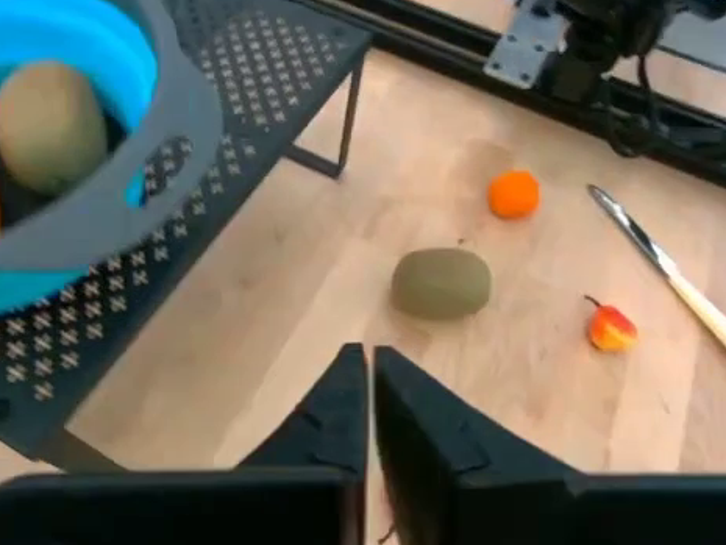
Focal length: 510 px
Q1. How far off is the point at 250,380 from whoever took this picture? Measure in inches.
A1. That's 13.9 in.

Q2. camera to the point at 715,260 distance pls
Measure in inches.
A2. It's 18.3 in away.

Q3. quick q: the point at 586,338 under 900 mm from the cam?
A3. yes

